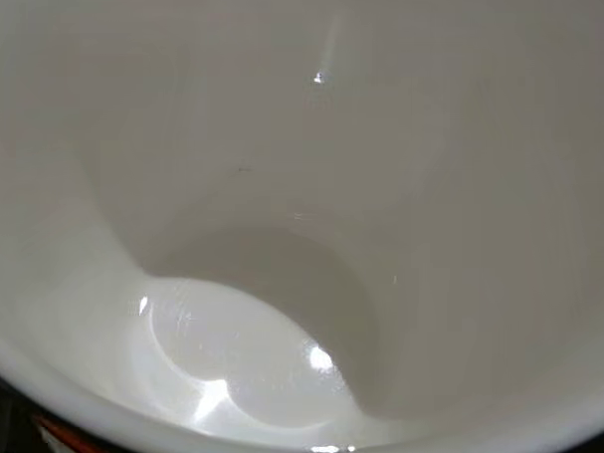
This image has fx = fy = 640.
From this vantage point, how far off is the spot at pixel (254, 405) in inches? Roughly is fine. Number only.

5

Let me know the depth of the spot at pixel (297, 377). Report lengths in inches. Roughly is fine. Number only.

5

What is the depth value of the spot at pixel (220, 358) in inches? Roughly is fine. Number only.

5

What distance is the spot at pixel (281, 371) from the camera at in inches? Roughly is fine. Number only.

5

